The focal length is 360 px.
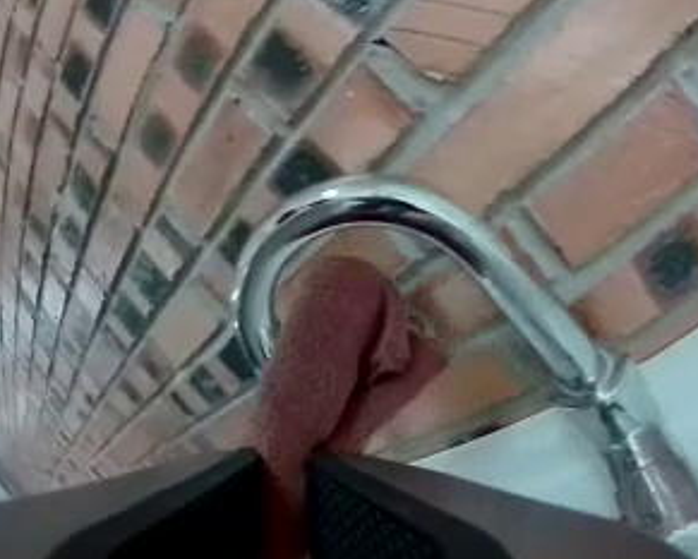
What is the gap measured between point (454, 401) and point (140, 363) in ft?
1.205

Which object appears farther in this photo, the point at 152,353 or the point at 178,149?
the point at 152,353

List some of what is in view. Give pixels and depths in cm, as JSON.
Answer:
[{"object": "cloth", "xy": [320, 387], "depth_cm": 11.5}]

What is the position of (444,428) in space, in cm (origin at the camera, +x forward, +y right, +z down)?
(28.6, 8.0, 12.1)

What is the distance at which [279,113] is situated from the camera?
0.220 m

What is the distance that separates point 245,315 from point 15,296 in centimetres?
62.4

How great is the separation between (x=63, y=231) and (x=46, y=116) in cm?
13.7

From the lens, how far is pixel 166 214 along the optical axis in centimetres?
28.7

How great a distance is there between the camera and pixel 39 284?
43.0cm

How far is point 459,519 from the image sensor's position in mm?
67

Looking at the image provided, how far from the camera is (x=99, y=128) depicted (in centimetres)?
27.1

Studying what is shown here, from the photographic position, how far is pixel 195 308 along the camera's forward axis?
1.060ft

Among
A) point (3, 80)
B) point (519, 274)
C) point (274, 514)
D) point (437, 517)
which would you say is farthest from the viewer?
point (3, 80)

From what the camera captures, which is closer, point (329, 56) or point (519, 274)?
point (519, 274)

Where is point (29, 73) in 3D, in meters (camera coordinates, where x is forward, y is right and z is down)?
(0.271, -0.339, -0.228)

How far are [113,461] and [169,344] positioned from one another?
512 millimetres

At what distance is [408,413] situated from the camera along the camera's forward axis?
29.2cm

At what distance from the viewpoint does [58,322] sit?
0.453 metres
